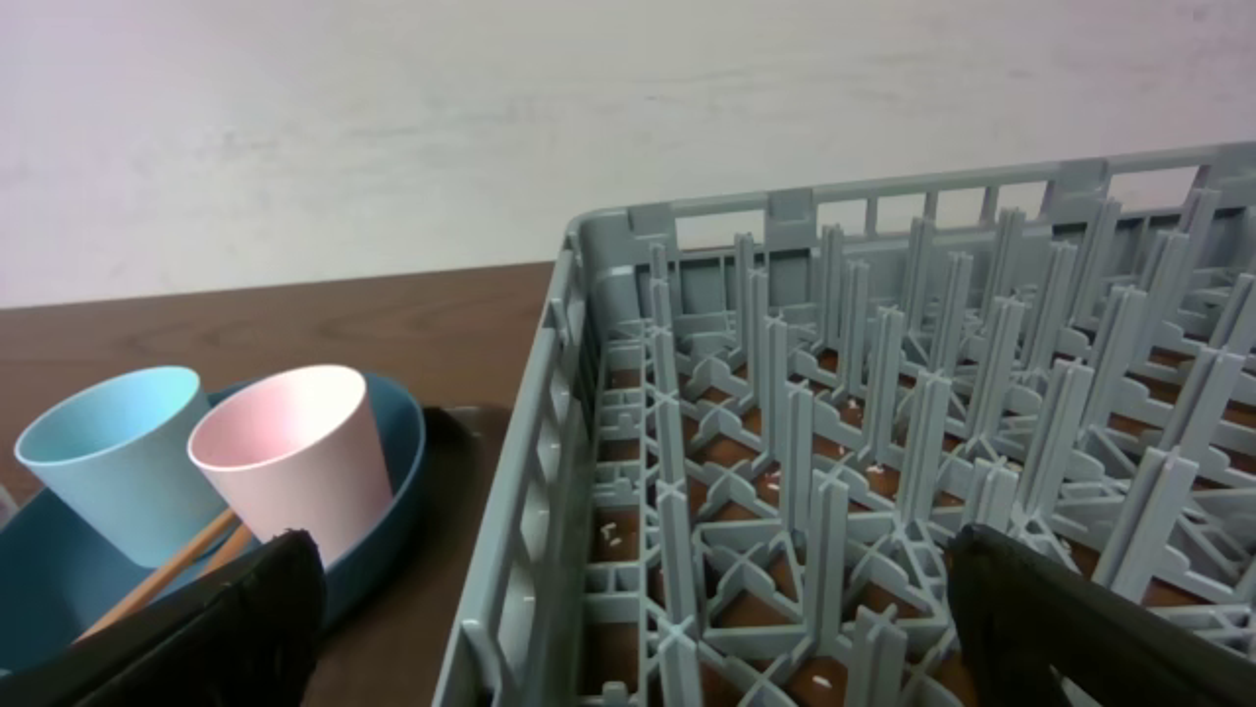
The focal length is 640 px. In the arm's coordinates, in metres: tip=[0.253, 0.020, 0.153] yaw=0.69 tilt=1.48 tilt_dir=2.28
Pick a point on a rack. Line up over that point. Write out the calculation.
Rack: pixel (591, 258)
Going straight down, the gripper lands: below the image
Error right in the image ≈ -0.037 m
Error up in the image ≈ 0.343 m
Image right, in the arm's axes = (cos(yaw), sin(yaw)) = (cos(0.69), sin(0.69)) = (0.771, 0.637)
Image up, in the arm's axes = (-sin(yaw), cos(yaw)) = (-0.637, 0.771)
Move = error right · image right + error up · image up = -0.037 · (0.771, 0.637) + 0.343 · (-0.637, 0.771) = (-0.247, 0.241) m
Goal = tip + move = (0.253, 0.020) + (-0.247, 0.241) = (0.006, 0.261) m
Length of the move = √((-0.247)² + 0.241²) = 0.345 m
Already lined up (within 0.02 m)? 0.345 ≥ 0.02, so no
